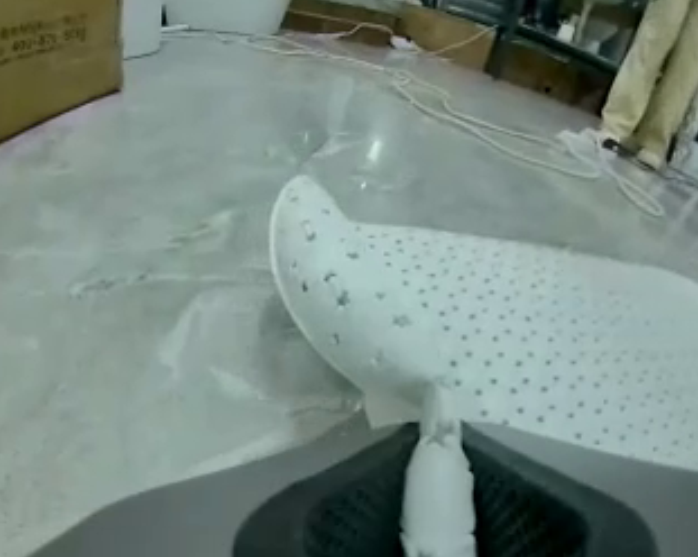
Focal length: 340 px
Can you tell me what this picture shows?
A gripper is at a white, curved piece covered in small dark spots above a shiny grey floor, with a cardboard box, white cables and someone's legs in the background.
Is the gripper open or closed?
It looks closed on the white piece.
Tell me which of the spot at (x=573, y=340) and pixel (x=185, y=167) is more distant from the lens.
Pixel (x=185, y=167)
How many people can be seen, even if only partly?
Just one person is partly visible, at the upper right.
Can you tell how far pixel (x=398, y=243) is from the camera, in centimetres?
About 27.1 cm
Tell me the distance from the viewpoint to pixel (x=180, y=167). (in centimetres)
About 33.6 cm
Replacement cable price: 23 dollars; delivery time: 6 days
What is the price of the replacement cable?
The replacement cable costs 23 dollars.
